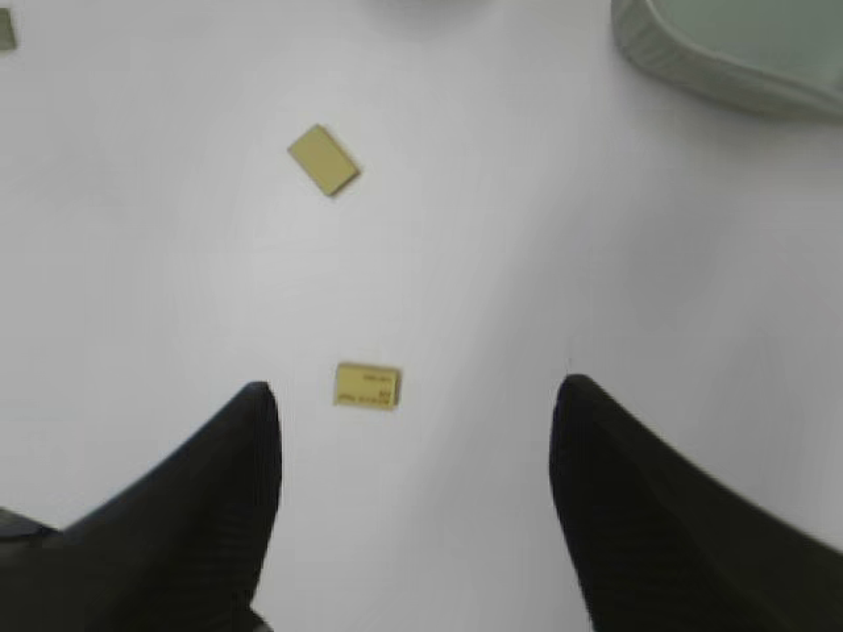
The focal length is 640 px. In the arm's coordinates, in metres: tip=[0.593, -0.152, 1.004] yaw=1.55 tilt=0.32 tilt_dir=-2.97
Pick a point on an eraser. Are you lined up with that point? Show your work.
Eraser: pixel (368, 385)
Where the gripper would land: (436, 291)
Error right in the image: about -0.036 m
Error up in the image: about -0.048 m
Image right, in the arm's axes = (cos(yaw), sin(yaw)) = (cos(1.55), sin(1.55)) = (0.021, 1.000)
Image up, in the arm's axes = (-sin(yaw), cos(yaw)) = (-1.000, 0.021)
Move = error right * image right + error up * image up = -0.036 * (0.021, 1.000) + (-0.048) * (-1.000, 0.021) = (0.047, -0.037) m
Target = tip + move = (0.593, -0.152) + (0.047, -0.037) = (0.640, -0.189) m
Distance to move = sqrt(0.047^2 + (-0.037)^2) = 0.060 m
Lined up (within 0.02 m)? 0.060 >= 0.02, so no
